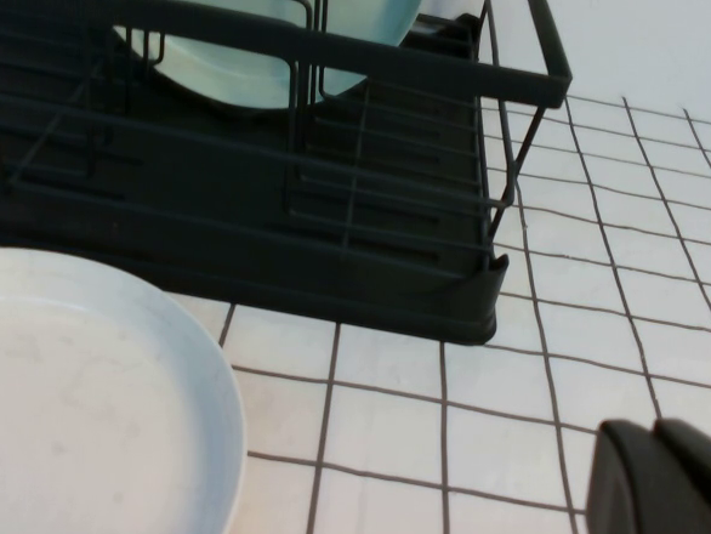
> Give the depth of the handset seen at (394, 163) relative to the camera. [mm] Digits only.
no handset in this image
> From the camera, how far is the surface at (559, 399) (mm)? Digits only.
316
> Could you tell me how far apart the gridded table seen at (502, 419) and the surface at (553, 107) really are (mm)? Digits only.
125
